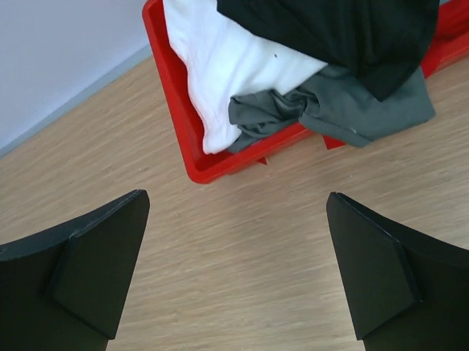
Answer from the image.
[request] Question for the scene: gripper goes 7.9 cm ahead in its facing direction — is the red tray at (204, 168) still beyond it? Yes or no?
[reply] yes
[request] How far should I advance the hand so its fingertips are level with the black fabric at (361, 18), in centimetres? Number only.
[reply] 15.2
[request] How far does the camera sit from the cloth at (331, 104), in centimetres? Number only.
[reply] 27.8
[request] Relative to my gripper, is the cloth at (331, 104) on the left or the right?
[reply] right
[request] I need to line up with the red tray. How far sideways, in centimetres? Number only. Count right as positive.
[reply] -4.0
